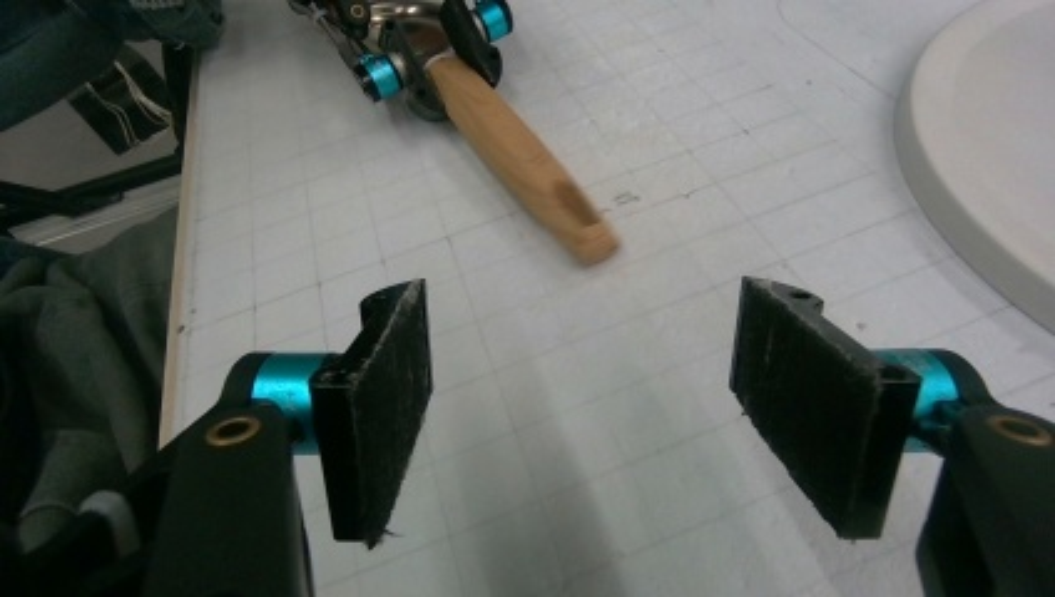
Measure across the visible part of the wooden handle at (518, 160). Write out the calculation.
Actual size ≈ 1.9 cm
Opposite edges: (498, 178), (540, 142)
Size in the image = √((540 - 498)² + (178 - 142)²) = 55 px
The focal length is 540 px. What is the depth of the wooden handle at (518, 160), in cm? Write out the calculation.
Depth = focal length × actual size / size in the image = 540 × 1.9 / 55 = 18.7 cm
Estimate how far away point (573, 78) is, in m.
0.240
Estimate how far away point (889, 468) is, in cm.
6.8
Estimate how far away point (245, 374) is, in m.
0.079
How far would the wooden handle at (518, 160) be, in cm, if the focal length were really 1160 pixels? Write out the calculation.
Depth = focal length × actual size / size in the image = 1160 × 1.9 / 55 = 40.1 cm
